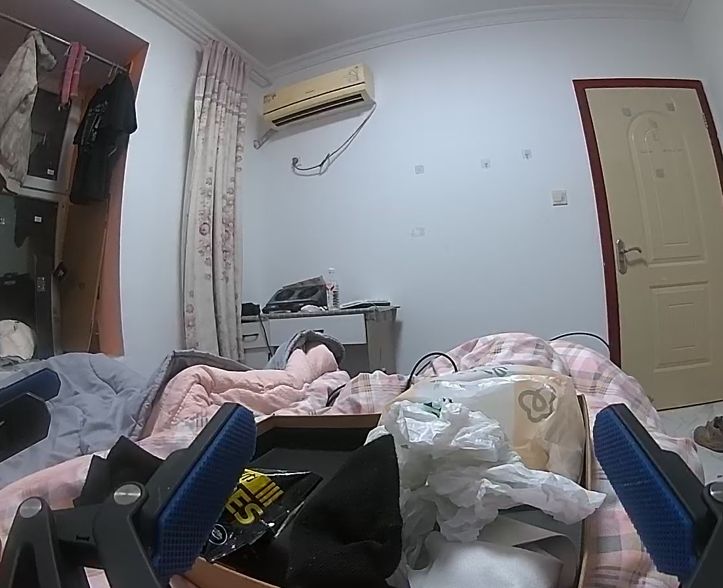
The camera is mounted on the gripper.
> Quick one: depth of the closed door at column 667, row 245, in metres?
1.787
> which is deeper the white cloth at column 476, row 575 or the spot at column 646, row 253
spot at column 646, row 253
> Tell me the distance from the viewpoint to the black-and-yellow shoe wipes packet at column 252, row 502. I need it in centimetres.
19.9
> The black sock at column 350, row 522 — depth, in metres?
0.155
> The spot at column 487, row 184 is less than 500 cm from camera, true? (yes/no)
Yes.
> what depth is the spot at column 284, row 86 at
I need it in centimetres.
269.3
